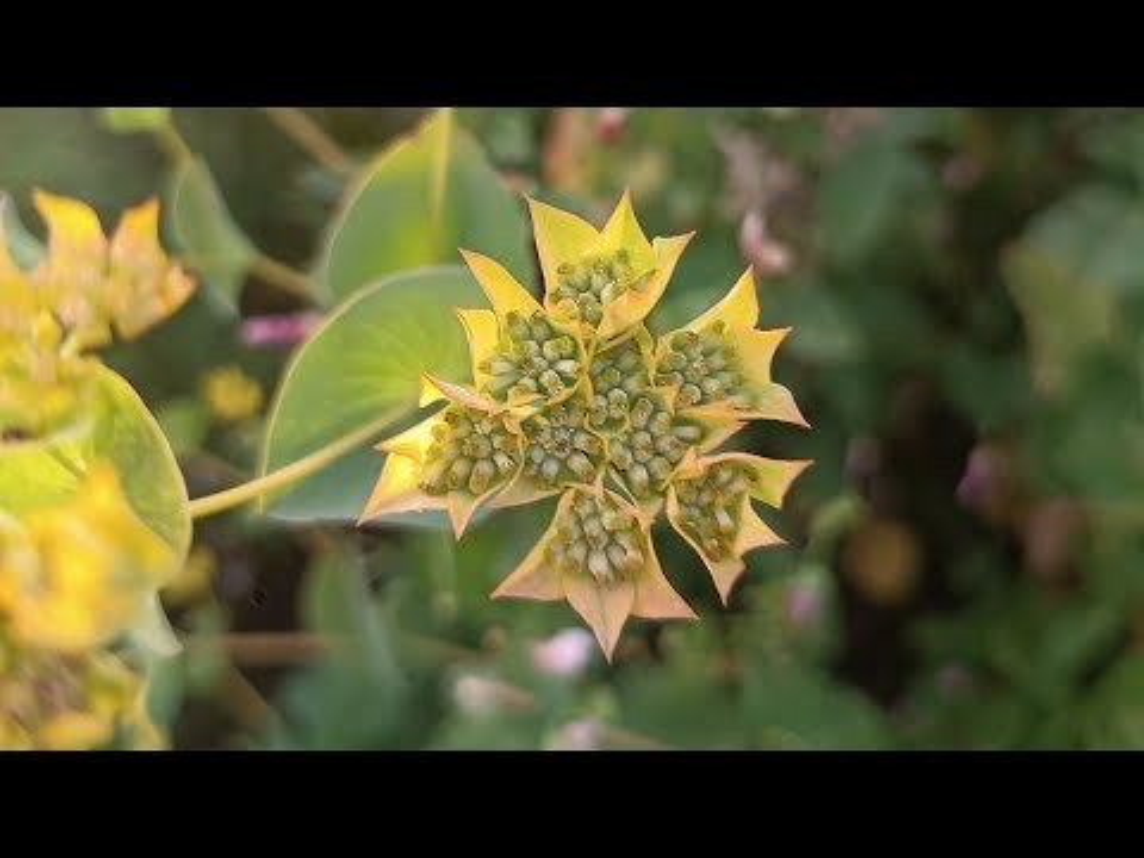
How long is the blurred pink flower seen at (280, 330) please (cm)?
1.1 centimetres

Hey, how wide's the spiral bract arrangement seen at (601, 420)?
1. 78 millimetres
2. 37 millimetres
2. 37 millimetres

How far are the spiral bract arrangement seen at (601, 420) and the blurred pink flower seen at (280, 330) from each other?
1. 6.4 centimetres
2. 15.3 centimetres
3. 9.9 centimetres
3. 9.9 centimetres

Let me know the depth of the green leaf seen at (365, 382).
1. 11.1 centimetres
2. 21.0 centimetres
2. 21.0 centimetres

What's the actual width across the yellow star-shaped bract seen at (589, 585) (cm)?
1.6 centimetres

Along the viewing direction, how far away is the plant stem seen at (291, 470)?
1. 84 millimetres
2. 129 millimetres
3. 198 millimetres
3. 198 millimetres

